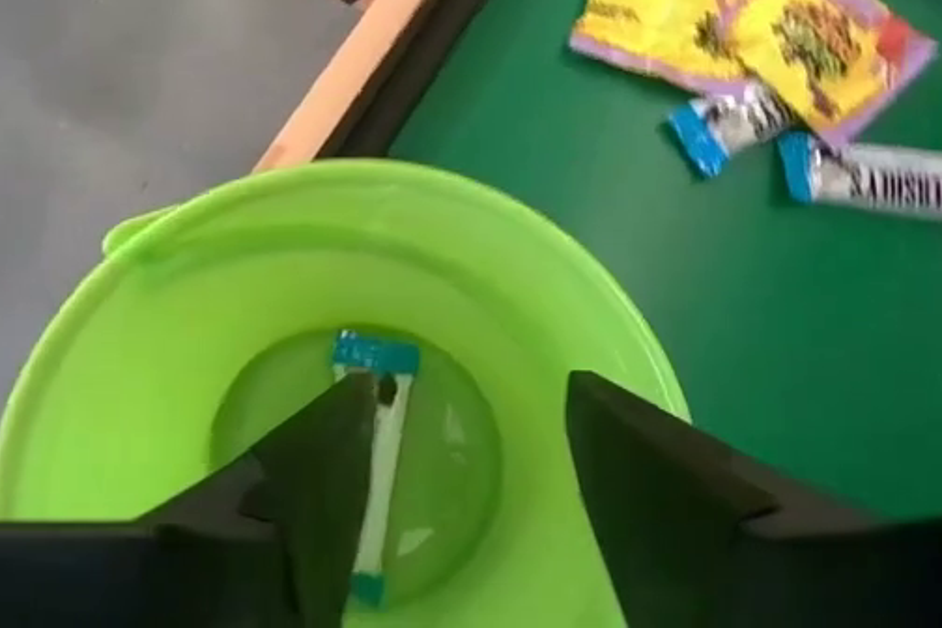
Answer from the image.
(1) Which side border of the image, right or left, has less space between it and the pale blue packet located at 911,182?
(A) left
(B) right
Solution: (B) right
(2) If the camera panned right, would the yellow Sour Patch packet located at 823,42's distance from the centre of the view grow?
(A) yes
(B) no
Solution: (B) no
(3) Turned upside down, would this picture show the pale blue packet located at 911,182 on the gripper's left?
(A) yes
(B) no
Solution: (A) yes
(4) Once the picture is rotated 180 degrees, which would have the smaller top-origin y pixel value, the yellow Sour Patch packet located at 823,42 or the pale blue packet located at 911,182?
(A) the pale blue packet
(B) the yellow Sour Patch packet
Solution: (A) the pale blue packet
